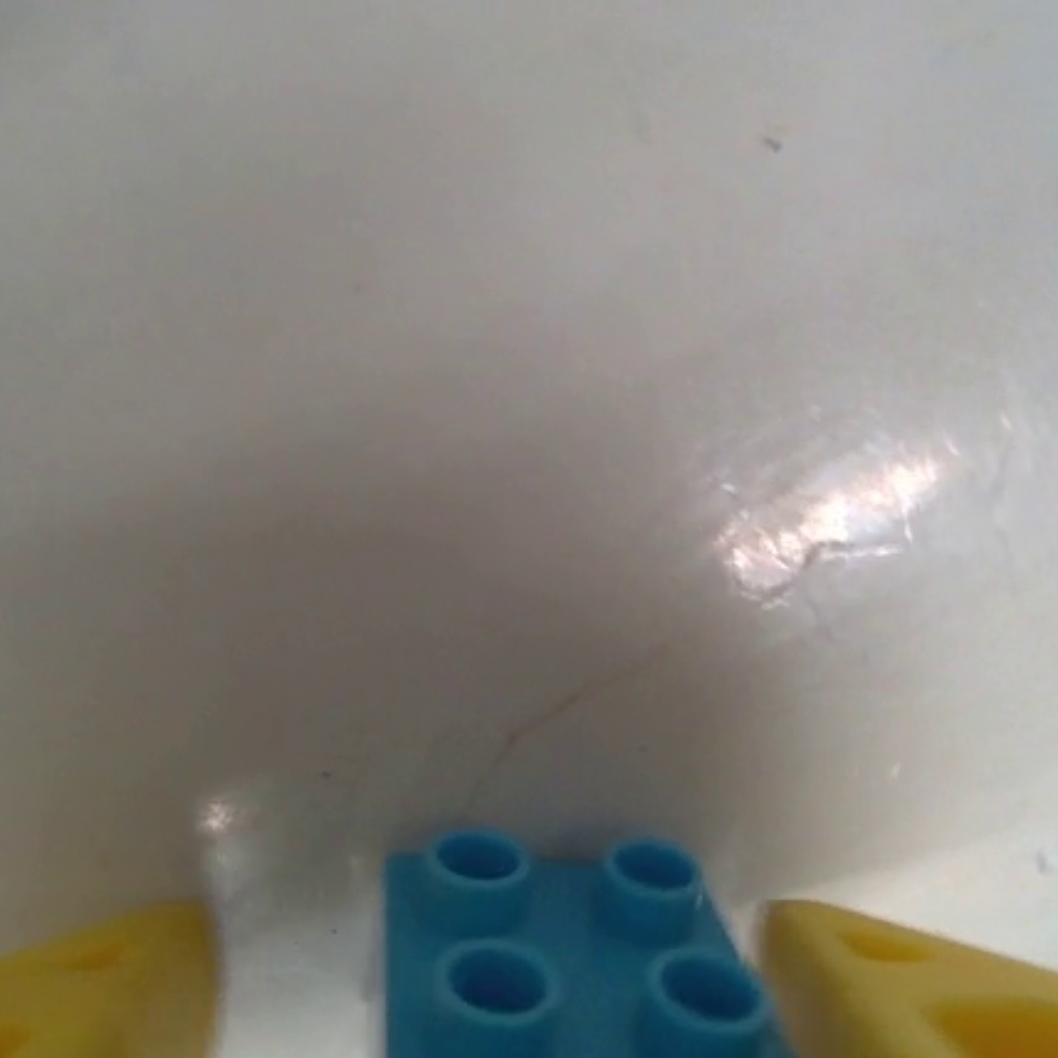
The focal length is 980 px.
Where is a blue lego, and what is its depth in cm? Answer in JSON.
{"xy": [577, 1049], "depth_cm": 7.0}
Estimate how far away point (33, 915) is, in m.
0.091
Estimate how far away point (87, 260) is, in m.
0.073
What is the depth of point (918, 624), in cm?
9.3
